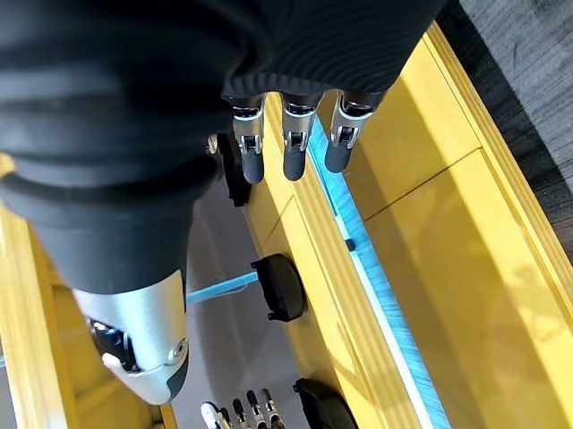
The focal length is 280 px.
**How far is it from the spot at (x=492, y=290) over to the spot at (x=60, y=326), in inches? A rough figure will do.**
25 inches or so.

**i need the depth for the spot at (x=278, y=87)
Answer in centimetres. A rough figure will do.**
The camera is 8 centimetres from the spot at (x=278, y=87).

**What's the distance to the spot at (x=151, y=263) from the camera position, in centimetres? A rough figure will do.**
Around 6 centimetres.

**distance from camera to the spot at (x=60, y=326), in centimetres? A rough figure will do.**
I'd estimate 32 centimetres.

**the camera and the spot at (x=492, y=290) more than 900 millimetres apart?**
no

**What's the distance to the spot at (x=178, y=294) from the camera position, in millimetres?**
That's 77 millimetres.

